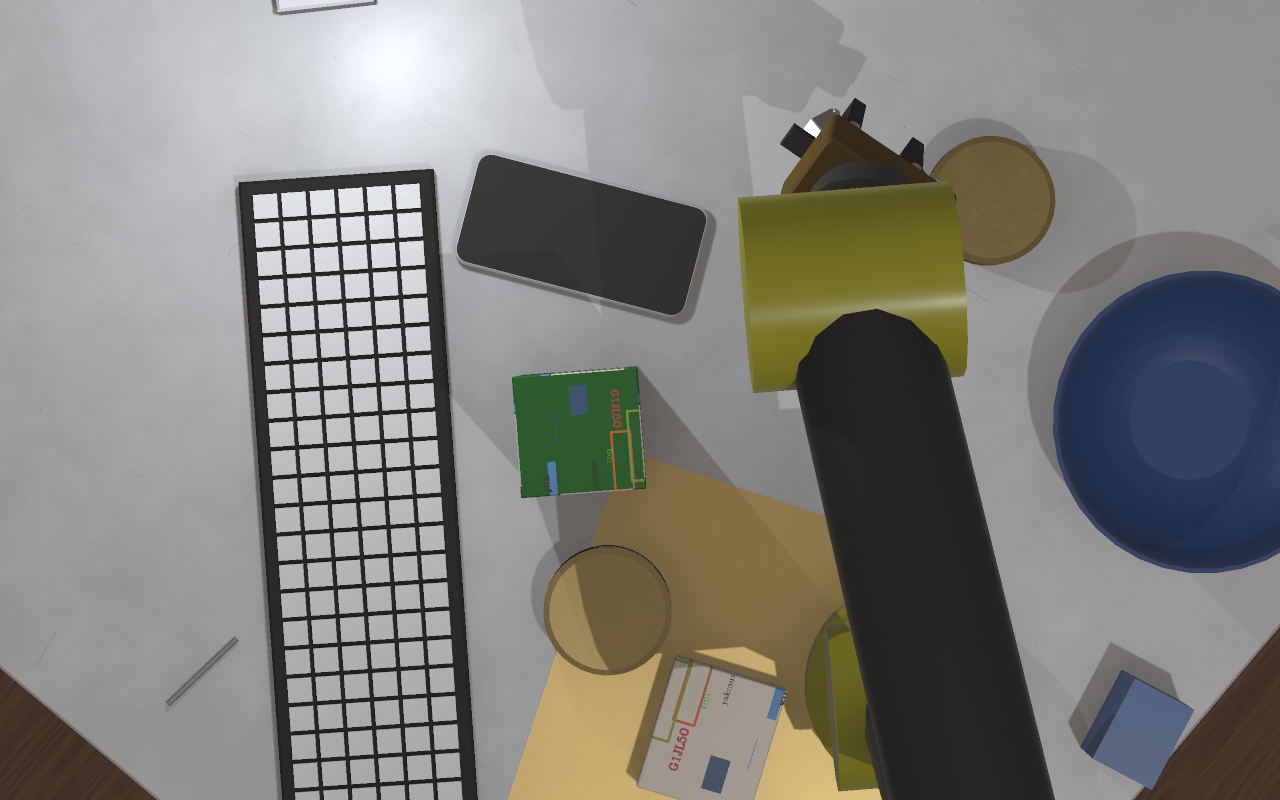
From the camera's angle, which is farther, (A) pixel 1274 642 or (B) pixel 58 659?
(A) pixel 1274 642

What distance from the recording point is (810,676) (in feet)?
7.66

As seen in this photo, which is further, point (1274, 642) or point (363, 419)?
point (1274, 642)

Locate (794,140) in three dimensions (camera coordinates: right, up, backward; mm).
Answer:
(92, 155, -2100)

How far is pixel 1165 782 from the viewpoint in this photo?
3.06 m

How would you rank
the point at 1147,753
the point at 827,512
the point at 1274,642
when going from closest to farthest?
the point at 827,512 < the point at 1147,753 < the point at 1274,642

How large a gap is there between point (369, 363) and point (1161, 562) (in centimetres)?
53.8

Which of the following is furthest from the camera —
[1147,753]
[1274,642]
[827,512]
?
[1274,642]

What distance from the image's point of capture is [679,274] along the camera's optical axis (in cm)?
235.5

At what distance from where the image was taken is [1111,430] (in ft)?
7.74

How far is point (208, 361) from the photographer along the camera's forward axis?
7.757 ft

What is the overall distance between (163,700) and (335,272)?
1.017 ft

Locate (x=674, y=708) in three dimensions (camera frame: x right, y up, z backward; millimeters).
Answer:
(23, -205, -2339)

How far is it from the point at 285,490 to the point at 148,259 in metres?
0.18

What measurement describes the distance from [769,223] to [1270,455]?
586mm

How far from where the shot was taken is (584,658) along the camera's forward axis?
2.33 meters

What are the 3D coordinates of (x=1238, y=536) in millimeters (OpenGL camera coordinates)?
(396, -90, -2335)

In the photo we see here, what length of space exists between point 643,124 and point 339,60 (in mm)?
208

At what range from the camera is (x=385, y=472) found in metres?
2.35

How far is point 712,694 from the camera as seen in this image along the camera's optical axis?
233.9 cm

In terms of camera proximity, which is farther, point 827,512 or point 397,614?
point 397,614

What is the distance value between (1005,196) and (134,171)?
1.906 ft

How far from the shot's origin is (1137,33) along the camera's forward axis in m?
2.36
